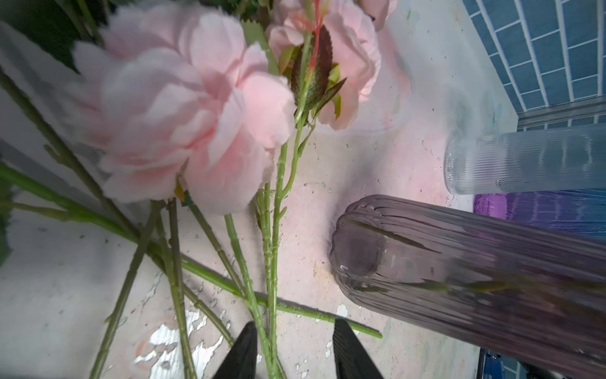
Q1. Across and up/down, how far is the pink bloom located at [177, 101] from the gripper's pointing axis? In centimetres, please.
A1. left: 3.6 centimetres / up: 8.5 centimetres

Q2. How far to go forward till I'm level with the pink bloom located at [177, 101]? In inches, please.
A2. around 0.3 inches

